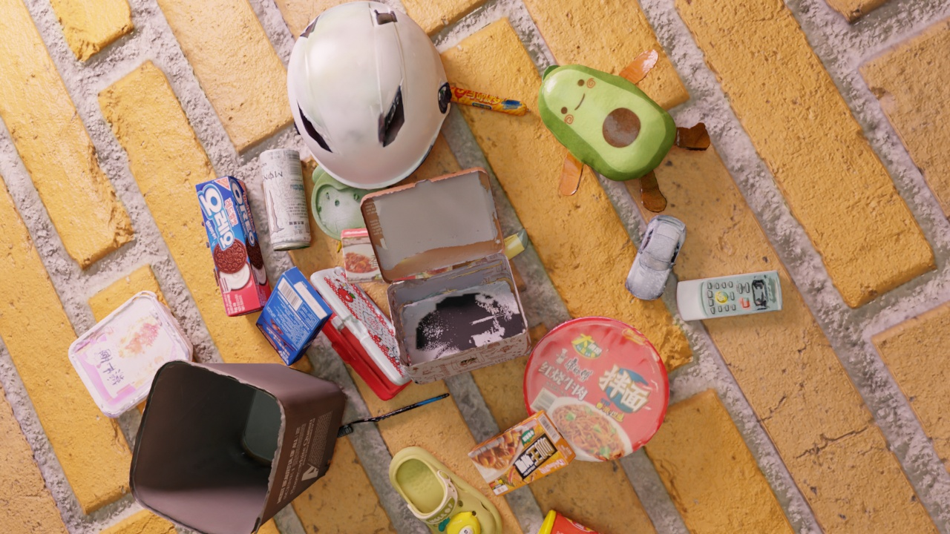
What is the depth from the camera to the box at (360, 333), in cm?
96.9
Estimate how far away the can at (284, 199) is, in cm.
101.0
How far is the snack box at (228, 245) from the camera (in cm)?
102.4
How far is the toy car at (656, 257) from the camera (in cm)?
93.4
